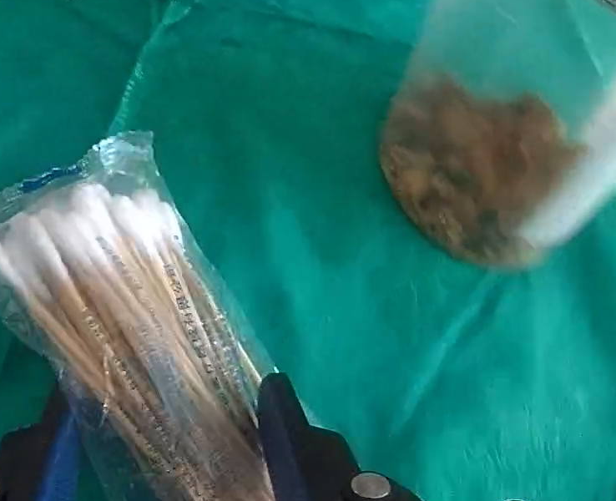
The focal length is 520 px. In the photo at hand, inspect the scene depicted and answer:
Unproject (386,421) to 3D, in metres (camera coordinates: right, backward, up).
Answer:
(0.022, -0.129, -0.044)

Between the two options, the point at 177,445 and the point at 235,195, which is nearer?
the point at 177,445

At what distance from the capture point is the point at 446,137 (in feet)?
0.471

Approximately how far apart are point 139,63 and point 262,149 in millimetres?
60

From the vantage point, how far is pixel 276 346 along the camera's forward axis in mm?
133

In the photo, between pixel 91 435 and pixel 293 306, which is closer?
pixel 91 435

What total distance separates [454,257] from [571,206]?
0.041m

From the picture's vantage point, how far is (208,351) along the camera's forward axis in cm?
10.6

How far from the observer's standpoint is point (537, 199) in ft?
0.458

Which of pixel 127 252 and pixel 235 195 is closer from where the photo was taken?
pixel 127 252

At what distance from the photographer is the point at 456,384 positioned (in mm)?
139

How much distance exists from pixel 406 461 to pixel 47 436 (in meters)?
0.088

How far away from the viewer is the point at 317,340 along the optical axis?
0.449 ft

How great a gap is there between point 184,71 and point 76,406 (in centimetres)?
13.0

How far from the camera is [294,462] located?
8.6cm

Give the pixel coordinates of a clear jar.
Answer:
(527,70)

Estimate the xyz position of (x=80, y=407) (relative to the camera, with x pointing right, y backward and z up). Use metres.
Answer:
(-0.044, -0.093, -0.032)

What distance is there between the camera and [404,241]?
0.159 m
